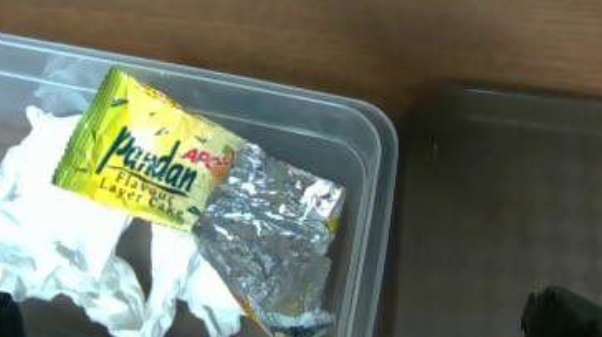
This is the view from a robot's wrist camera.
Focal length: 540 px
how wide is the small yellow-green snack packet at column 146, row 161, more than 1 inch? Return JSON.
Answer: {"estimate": true}
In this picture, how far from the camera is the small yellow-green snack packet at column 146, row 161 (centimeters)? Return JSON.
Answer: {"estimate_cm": 24.1}
